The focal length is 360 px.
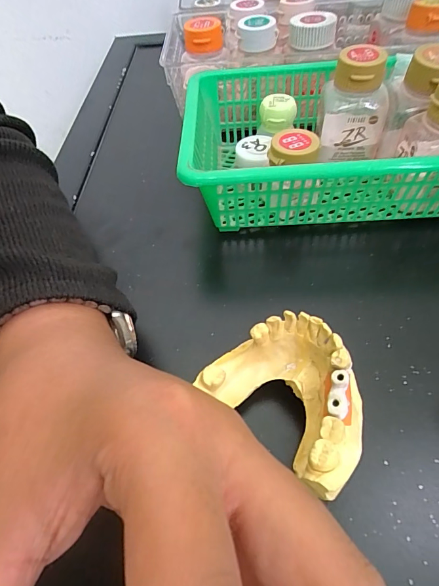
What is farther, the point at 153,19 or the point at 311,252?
the point at 153,19

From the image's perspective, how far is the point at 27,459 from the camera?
0.286 feet

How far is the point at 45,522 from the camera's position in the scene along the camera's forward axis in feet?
0.271

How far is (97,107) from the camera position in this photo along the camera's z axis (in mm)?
370

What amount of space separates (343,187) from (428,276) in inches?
3.78

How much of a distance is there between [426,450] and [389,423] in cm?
1.7

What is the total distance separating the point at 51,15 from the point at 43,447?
592 mm

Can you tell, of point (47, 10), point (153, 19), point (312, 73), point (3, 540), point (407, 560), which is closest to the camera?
point (3, 540)

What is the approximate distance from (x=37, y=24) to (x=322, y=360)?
1.937 ft

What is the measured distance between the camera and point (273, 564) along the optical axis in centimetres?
6.9

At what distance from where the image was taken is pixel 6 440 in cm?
9.0

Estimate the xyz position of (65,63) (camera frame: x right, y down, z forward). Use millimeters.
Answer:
(-223, -331, 528)

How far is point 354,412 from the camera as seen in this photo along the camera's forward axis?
0.150m

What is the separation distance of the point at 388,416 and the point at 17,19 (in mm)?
634

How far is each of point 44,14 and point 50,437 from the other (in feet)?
1.954

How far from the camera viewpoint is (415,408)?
0.557 feet

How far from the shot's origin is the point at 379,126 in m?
0.241

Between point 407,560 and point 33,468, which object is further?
point 407,560

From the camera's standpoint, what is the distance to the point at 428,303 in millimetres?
256

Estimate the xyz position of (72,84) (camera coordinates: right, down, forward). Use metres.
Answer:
(-0.221, -0.313, 0.548)

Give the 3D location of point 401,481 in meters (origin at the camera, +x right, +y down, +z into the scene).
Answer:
(0.076, 0.078, 0.152)

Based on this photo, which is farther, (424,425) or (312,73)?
(312,73)

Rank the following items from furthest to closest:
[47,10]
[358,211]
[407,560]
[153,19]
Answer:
1. [153,19]
2. [47,10]
3. [358,211]
4. [407,560]
